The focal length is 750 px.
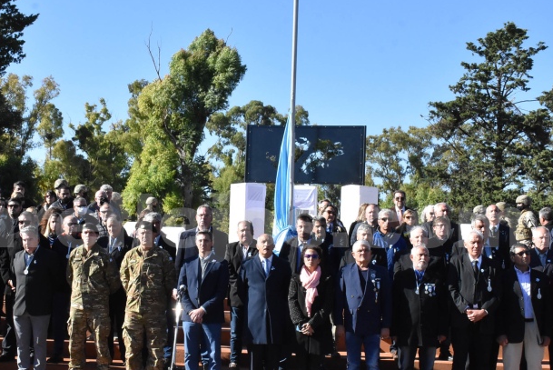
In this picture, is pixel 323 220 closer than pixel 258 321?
No

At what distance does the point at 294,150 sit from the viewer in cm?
1376

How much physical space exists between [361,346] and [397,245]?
1381 mm

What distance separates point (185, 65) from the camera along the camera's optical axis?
115ft

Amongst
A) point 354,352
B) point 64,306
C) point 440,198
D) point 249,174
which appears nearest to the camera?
point 354,352

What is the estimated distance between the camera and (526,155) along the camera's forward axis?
1434 inches

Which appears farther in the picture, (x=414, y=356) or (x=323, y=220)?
(x=323, y=220)

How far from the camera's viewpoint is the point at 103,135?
49.1 meters

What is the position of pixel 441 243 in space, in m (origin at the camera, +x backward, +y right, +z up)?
(-9.15, 1.98, -0.70)

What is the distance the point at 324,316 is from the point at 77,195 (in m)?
4.75

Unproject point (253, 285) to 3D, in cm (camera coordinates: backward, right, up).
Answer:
(-799, -24, -106)

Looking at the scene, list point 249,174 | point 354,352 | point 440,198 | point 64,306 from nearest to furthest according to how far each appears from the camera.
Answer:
point 354,352
point 64,306
point 249,174
point 440,198

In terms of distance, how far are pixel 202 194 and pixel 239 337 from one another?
29.2 meters

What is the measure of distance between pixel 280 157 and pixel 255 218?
1.28 metres

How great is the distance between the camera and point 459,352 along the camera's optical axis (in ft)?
25.2

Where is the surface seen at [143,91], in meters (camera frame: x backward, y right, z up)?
(-37.35, -6.58, 4.63)

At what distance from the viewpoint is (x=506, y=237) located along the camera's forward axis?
979 centimetres

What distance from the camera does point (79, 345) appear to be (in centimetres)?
828

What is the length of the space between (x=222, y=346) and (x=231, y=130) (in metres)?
31.5

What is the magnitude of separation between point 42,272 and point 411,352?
4.20m

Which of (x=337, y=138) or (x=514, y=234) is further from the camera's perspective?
(x=337, y=138)

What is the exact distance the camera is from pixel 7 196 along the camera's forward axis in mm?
29210

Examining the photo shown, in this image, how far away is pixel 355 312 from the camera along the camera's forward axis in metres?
7.66
